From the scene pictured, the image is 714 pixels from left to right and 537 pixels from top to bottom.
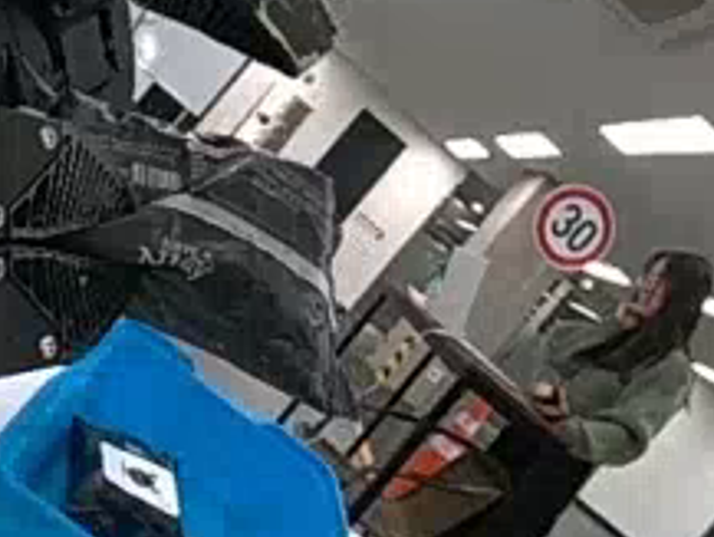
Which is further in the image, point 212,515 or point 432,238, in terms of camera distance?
point 432,238

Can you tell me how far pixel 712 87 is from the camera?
11.155ft

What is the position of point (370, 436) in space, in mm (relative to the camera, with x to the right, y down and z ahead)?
(54, 680, 2941)

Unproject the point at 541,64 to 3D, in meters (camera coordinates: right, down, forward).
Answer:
(1.154, -1.283, 4.416)

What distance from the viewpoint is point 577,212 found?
3933 mm

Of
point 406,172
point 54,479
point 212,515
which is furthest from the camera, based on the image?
point 406,172

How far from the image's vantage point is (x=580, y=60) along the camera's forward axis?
406.4 cm

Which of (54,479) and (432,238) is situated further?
(432,238)

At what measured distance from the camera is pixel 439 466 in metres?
2.434

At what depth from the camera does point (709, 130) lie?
3.683 meters

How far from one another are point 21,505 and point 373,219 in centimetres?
713.7

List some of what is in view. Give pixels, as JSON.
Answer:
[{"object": "held package", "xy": [238, 268]}]

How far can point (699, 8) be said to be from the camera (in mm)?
2965

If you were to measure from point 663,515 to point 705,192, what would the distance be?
12.538ft

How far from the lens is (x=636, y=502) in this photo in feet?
22.552

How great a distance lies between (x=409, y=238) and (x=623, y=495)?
324.2 cm

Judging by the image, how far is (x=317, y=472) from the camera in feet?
2.071

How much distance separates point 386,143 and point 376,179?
388mm
